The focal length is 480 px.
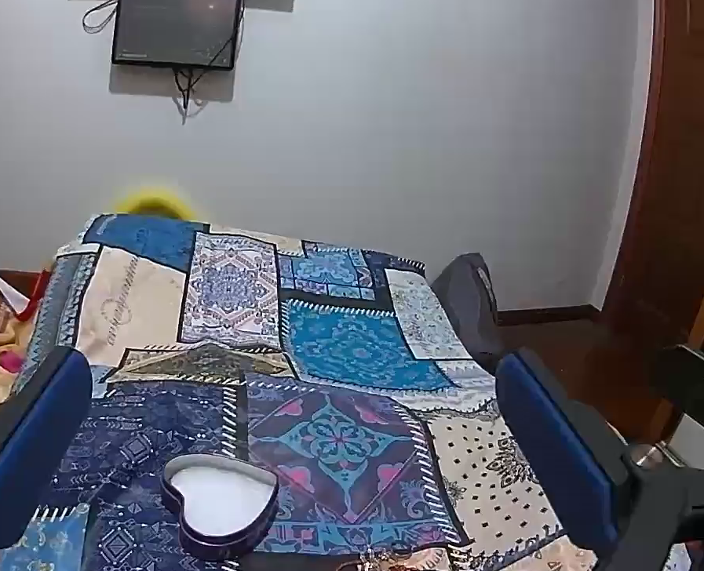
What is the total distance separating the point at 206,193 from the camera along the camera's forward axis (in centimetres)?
156.9

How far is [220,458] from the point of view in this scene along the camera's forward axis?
1.322 ft

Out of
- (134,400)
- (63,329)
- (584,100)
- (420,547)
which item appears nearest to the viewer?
(420,547)

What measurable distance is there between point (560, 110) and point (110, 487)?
2073mm

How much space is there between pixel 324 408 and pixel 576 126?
190.8 centimetres

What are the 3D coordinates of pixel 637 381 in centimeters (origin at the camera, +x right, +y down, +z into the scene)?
(126.1, 46.2, 183.2)

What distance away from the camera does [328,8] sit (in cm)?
142.7

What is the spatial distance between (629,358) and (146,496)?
86.52 inches

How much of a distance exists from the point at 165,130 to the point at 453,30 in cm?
110.3

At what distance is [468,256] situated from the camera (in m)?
1.887

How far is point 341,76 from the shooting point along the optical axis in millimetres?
1537

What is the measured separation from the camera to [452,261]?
193.8 centimetres

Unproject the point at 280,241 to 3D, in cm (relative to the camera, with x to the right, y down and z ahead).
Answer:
(-15.5, -9.6, 103.8)

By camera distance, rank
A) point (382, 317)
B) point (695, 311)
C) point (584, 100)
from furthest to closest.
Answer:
point (584, 100) > point (695, 311) > point (382, 317)

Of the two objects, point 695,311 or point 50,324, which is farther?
point 695,311

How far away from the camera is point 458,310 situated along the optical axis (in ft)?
5.789

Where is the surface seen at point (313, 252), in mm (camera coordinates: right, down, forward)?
(-83, -72, 1037)

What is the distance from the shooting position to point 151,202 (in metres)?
1.524

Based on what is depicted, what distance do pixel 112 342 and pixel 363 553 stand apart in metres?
0.485

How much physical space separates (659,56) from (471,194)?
3.937 feet

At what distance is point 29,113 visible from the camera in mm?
1265

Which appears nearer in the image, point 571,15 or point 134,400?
point 134,400

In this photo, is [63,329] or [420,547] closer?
[420,547]
